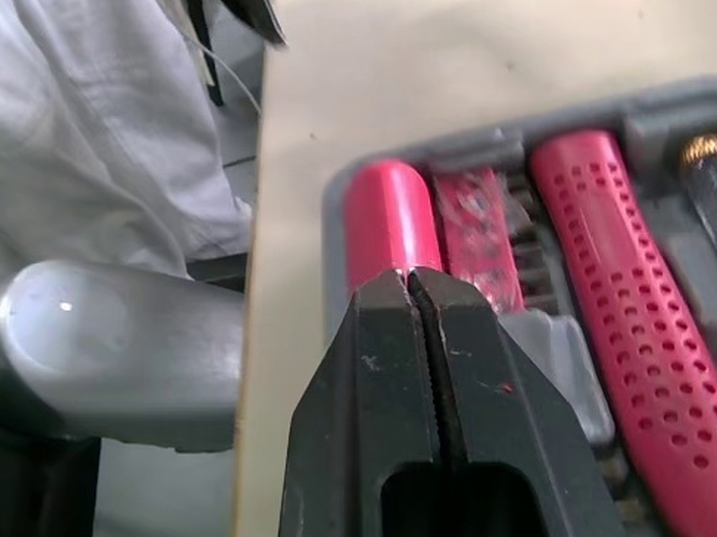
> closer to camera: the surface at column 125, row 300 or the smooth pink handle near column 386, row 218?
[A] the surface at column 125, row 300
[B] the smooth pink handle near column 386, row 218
[B] the smooth pink handle near column 386, row 218
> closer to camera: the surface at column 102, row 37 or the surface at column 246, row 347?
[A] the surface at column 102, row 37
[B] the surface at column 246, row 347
[B] the surface at column 246, row 347
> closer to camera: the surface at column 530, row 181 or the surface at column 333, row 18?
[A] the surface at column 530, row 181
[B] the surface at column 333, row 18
[A] the surface at column 530, row 181
